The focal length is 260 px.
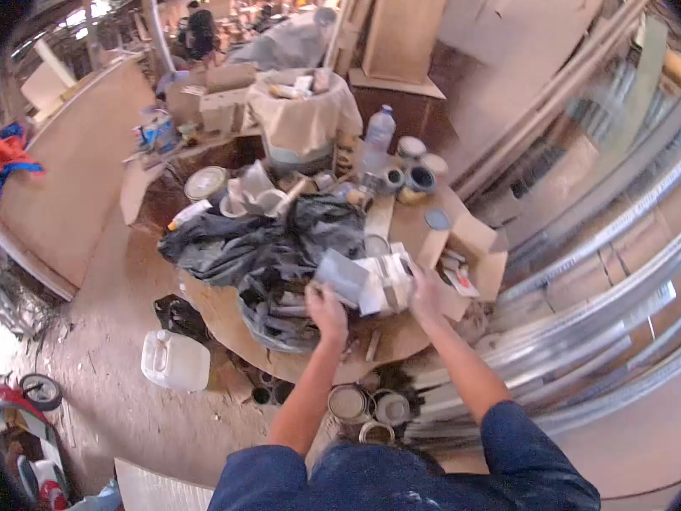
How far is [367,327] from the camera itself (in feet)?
2.38

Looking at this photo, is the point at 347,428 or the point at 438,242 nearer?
the point at 438,242

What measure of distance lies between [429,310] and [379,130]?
0.63 m

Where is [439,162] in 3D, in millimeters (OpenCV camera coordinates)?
(378, -362, 917)

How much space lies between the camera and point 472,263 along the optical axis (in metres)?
0.76

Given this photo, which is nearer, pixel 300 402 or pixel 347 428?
pixel 300 402

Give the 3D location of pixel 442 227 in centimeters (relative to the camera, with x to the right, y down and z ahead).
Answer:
(38.8, -10.8, 94.3)

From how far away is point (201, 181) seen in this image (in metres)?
0.76

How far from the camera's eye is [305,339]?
1.990ft

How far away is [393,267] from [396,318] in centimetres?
16.0

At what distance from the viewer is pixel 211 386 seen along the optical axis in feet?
4.12

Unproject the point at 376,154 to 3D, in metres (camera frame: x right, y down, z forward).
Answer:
(0.129, -0.368, 0.898)

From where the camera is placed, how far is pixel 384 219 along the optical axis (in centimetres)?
93.0

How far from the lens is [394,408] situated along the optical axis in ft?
3.55

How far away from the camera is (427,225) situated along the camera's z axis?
3.036 ft

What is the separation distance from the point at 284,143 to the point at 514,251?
1032 mm

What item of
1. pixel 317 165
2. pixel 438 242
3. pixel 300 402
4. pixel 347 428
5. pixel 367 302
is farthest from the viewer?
pixel 347 428

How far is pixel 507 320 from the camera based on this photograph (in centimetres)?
87.4

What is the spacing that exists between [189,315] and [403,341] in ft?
3.69

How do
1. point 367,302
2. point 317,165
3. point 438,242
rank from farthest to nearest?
point 317,165 → point 438,242 → point 367,302

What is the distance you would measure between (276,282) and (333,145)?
0.48 metres

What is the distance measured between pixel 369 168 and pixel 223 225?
0.52 metres

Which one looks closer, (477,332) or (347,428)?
(477,332)
